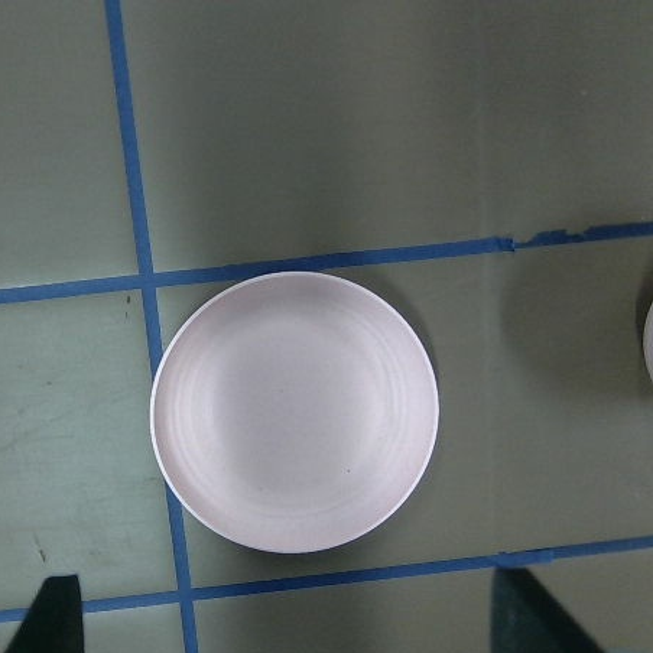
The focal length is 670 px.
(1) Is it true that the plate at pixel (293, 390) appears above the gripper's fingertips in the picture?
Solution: yes
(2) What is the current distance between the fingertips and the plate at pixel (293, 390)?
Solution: approx. 325 millimeters
